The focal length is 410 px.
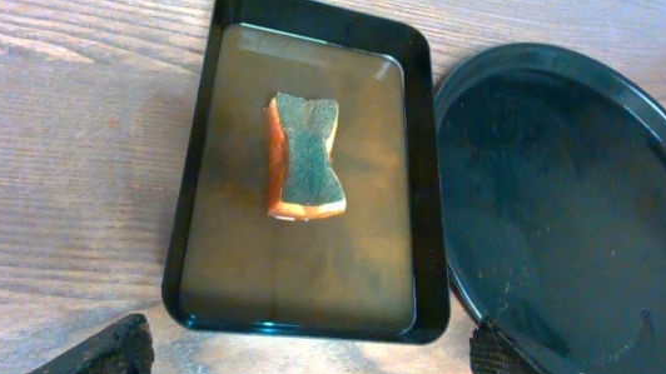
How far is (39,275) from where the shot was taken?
24.3 cm

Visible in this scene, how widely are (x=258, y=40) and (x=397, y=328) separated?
266 millimetres

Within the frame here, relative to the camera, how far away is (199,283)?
270 millimetres

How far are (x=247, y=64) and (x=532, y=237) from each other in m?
0.293

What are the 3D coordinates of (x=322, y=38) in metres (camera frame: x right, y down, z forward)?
(-0.010, -0.137, 0.377)

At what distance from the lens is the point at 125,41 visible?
0.321 m

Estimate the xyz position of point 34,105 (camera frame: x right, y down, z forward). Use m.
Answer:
(-0.215, -0.059, 0.280)

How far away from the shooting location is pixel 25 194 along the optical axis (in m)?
0.258

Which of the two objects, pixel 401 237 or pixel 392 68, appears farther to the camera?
pixel 392 68

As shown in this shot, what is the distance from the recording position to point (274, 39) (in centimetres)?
36.4

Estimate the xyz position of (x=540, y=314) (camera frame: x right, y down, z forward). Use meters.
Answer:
(0.171, 0.106, 0.341)

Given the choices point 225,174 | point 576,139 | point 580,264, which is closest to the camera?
point 225,174

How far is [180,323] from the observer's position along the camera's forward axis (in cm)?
24.0

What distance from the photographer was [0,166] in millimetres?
259

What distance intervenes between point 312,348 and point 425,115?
8.17 inches

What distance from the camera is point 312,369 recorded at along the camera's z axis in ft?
0.894

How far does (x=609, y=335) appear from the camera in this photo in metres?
0.353

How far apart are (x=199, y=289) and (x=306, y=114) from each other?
148mm

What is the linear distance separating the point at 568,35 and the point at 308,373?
1.602 feet

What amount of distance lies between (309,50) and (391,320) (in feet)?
0.797

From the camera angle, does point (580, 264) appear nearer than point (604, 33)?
Yes

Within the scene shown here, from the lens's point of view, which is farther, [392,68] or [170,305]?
[392,68]

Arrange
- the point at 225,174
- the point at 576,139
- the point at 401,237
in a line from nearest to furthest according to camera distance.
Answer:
the point at 225,174
the point at 401,237
the point at 576,139
